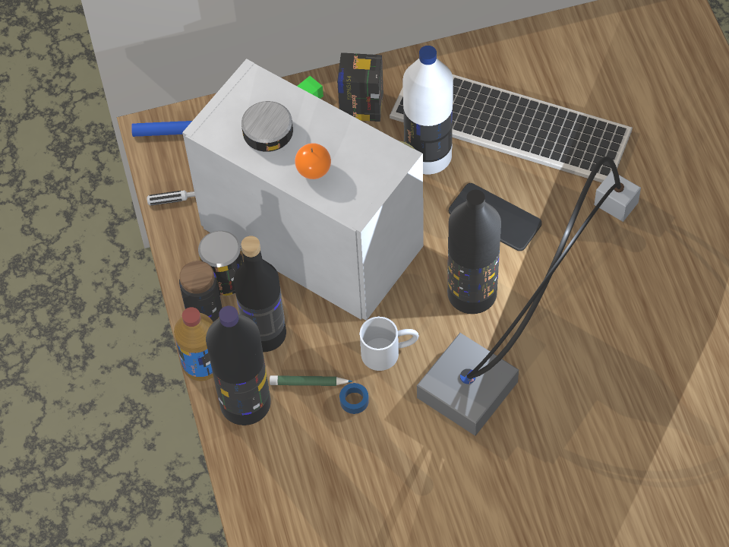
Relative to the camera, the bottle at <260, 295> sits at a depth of 3.09 m.
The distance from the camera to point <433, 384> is 3.16 m.
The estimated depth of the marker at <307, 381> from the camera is 3.21 m.
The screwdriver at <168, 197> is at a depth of 3.40 m.
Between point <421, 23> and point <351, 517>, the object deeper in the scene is point <421, 23>.
